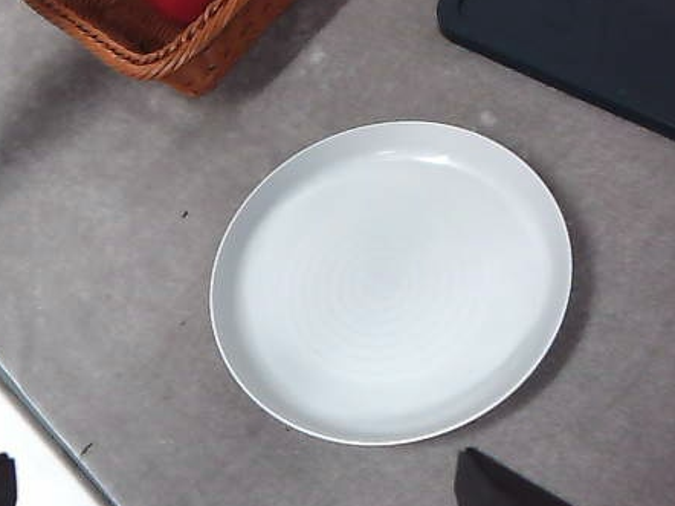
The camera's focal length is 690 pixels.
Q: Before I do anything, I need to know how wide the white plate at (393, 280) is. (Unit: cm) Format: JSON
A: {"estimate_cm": 19}
